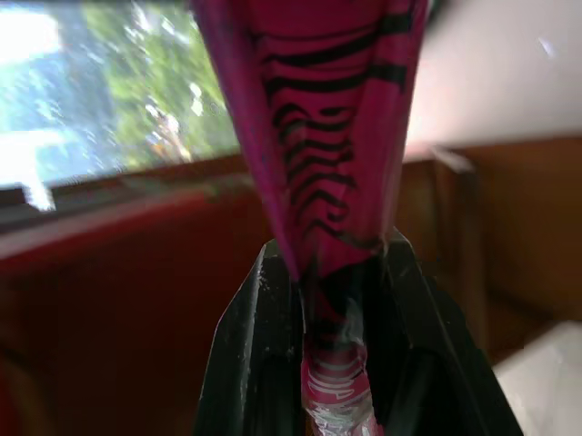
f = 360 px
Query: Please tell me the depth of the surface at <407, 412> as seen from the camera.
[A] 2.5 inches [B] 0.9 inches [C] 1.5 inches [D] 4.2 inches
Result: A
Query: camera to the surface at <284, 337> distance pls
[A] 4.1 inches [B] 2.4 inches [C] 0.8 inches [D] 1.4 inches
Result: B
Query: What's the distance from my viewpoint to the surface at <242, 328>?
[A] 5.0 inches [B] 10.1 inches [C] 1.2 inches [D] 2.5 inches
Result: D
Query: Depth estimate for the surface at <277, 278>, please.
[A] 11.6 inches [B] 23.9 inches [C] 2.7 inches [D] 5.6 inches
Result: C
